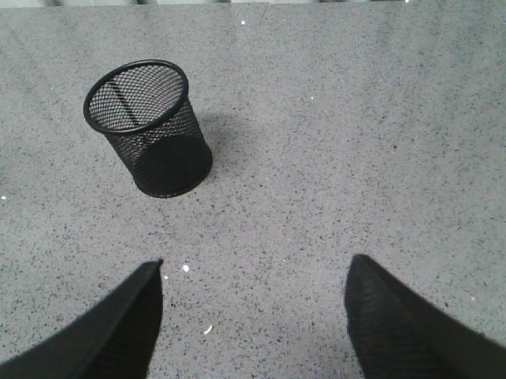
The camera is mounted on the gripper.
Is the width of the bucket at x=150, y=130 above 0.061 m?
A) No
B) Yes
B
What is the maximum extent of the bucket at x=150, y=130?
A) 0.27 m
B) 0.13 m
B
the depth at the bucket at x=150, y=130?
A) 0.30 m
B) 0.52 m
A
